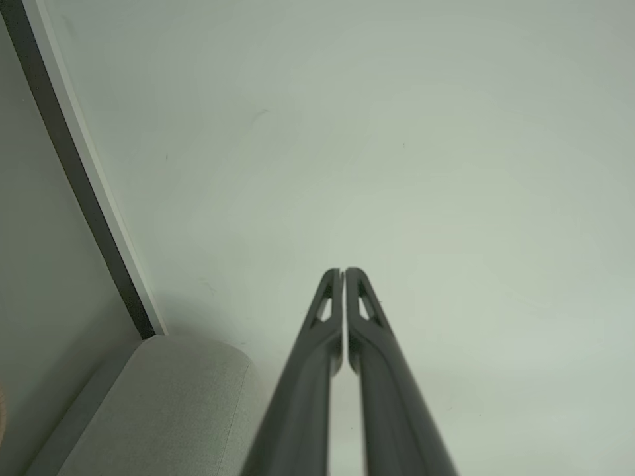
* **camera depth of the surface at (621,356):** 78.6 cm
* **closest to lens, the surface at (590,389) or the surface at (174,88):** The surface at (174,88)
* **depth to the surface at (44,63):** 51.2 cm
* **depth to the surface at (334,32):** 47.9 cm
